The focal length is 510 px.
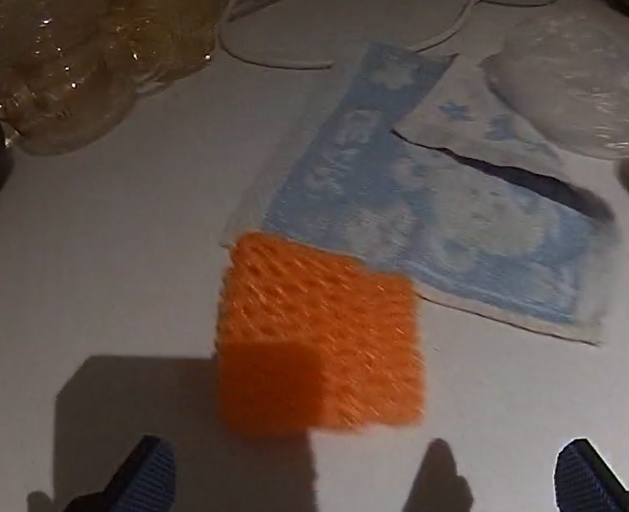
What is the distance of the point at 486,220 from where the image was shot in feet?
0.706

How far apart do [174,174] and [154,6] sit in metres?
0.121

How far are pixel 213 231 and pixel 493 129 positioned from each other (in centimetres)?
15.9

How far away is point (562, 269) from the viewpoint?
0.635ft

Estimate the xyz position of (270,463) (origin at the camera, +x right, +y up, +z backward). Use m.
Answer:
(-0.015, -0.065, -0.151)

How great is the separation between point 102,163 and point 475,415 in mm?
233

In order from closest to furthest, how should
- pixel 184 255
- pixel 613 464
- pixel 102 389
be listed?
pixel 613 464, pixel 102 389, pixel 184 255

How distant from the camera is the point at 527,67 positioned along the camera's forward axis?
24.3cm

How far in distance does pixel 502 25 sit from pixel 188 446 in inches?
14.98

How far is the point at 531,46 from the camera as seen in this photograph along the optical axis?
9.70 inches

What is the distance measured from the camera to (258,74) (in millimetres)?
320

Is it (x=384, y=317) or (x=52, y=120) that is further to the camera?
(x=52, y=120)

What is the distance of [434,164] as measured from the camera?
0.243 metres

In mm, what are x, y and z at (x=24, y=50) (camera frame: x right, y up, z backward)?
(-172, 125, -246)

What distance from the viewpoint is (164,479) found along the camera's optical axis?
3.88 inches

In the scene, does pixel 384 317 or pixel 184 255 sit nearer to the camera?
pixel 384 317

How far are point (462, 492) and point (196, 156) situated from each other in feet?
0.676

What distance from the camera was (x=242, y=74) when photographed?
0.322m

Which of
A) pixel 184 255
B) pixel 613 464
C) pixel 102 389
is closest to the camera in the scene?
pixel 613 464

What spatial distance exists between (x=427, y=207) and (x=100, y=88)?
206mm

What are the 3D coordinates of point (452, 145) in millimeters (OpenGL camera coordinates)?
(70, 59, -253)

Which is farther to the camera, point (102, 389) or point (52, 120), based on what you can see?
point (52, 120)

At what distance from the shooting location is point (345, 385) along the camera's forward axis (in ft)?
0.464
